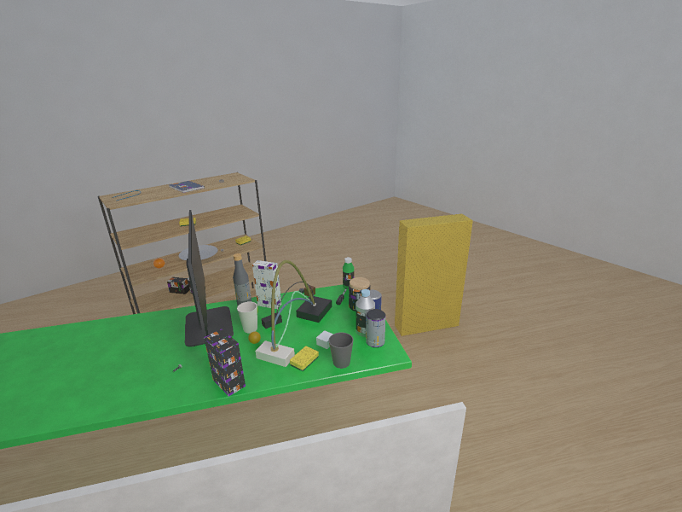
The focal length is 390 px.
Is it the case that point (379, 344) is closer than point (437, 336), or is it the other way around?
point (379, 344)

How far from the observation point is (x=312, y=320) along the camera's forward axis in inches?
58.60

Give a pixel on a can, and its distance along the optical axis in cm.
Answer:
(375, 328), 130.2 cm

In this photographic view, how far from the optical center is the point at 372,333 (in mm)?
1315

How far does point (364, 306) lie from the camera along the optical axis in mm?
1349

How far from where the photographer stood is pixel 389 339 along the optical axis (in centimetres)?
138.4

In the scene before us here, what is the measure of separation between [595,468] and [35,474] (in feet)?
9.04

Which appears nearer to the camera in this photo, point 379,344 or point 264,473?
point 264,473

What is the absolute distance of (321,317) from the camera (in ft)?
4.91

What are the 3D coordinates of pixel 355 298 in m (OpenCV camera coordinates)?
(0.058, 0.165, 1.511)

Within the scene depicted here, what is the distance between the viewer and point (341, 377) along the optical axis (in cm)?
122.9

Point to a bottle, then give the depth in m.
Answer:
(347, 272), 1.671 m

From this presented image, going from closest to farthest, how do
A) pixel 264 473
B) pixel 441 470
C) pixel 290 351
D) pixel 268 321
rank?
pixel 264 473
pixel 441 470
pixel 290 351
pixel 268 321

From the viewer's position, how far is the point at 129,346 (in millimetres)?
1375

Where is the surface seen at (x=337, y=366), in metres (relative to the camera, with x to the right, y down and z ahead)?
(-0.012, 0.358, 1.253)

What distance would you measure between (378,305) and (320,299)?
0.26 meters

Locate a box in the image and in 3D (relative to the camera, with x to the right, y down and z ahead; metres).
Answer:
[225,362], at (-0.331, 0.304, 1.105)

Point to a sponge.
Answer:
[303, 358]

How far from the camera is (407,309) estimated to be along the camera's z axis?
9.019 feet

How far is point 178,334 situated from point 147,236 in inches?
40.90

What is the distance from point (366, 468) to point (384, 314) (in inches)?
19.07
